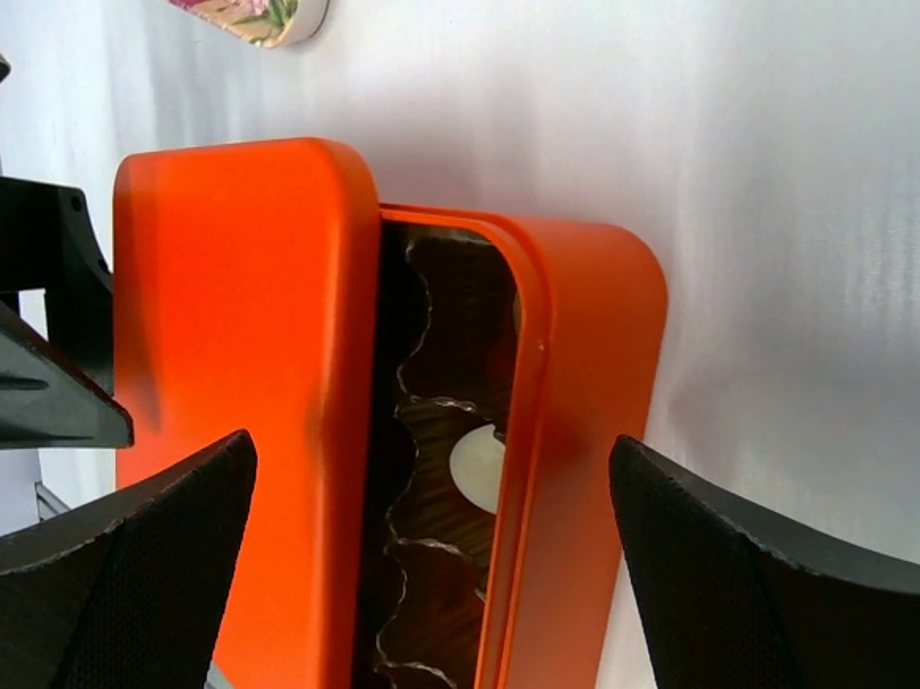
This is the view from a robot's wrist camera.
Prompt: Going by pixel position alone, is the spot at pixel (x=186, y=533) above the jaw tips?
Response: No.

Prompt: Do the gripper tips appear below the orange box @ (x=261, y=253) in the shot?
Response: Yes.

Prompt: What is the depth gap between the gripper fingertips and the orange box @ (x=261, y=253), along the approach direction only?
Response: Roughly 5.0cm ahead of the tips.

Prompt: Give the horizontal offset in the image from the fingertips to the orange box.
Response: 4.6cm left to line up with the orange box.

